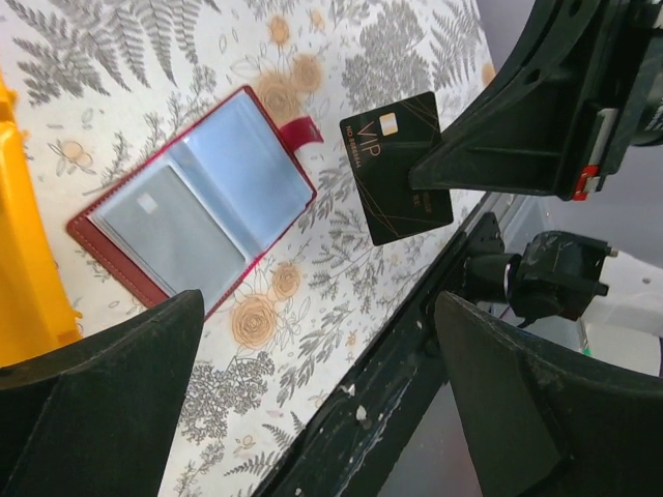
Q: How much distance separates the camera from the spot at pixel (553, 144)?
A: 21.9 cm.
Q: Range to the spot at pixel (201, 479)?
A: 28.4 cm.
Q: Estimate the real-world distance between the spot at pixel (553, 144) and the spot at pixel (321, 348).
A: 23.6 cm.
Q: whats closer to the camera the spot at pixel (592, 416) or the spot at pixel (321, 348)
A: The spot at pixel (592, 416).
